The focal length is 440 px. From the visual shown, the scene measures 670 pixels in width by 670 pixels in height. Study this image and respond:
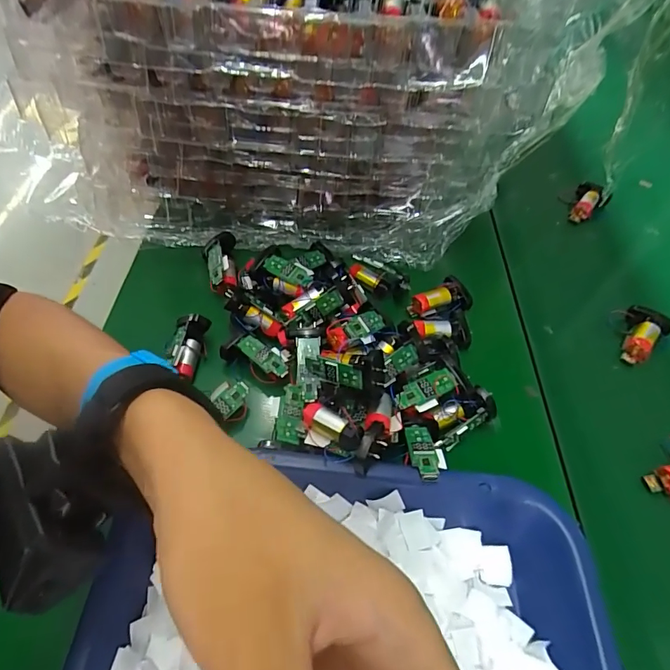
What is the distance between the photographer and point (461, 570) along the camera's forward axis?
25.3 centimetres

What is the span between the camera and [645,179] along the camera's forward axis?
509mm

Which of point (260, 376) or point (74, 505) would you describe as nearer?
point (74, 505)

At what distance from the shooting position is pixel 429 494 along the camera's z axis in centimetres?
26.1

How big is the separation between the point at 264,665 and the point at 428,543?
163mm

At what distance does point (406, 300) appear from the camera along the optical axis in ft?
1.229

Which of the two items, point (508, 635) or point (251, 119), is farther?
point (251, 119)

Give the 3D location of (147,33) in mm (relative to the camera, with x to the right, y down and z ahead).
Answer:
(-102, -164, 225)

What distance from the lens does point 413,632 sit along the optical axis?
127mm

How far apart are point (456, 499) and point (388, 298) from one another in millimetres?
173

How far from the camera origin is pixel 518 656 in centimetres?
23.2

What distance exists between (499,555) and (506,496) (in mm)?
39

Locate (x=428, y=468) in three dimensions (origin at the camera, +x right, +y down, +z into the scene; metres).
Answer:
(0.053, 0.076, 0.257)

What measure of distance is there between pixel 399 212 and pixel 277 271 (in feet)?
0.375

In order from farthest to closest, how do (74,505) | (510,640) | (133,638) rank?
(510,640)
(133,638)
(74,505)

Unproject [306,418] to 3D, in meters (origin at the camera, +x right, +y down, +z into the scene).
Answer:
(-0.018, 0.050, 0.266)

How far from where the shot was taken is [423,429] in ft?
0.935

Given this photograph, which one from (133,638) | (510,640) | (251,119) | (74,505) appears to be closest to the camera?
(74,505)

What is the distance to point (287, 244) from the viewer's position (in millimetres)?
403

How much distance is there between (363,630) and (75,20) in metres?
0.307

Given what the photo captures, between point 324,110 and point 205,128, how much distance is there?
0.091m

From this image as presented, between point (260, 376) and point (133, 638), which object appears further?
point (260, 376)

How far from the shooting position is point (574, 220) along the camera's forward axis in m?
0.464
